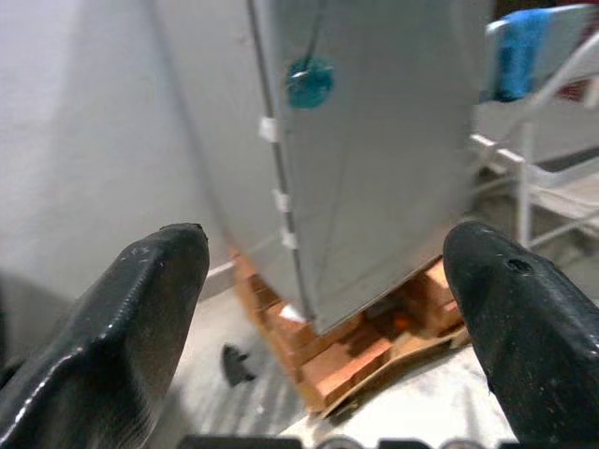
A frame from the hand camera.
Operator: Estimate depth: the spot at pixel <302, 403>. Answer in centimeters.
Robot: 84.2 cm
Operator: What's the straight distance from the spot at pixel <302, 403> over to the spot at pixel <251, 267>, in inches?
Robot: 13.3 in
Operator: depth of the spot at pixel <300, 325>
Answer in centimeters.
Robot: 78.8 cm
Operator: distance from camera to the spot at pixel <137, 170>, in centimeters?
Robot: 88.0 cm
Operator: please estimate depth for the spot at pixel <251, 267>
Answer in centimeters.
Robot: 94.3 cm
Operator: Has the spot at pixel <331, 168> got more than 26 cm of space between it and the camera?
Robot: yes
